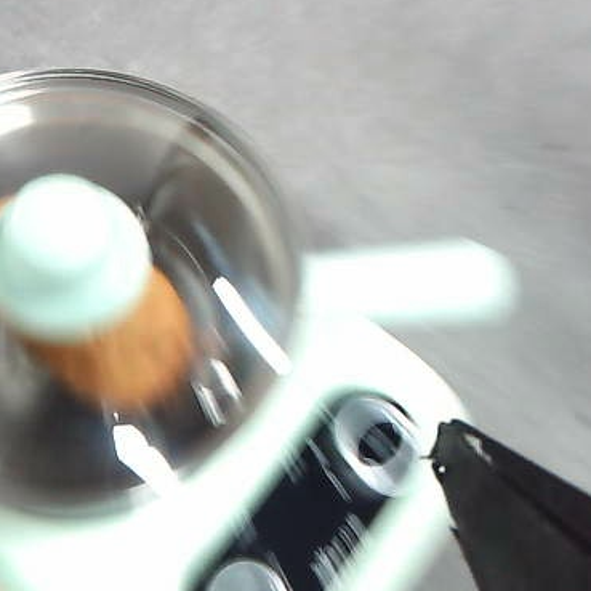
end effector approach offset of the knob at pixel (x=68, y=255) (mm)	86
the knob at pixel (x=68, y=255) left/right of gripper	left
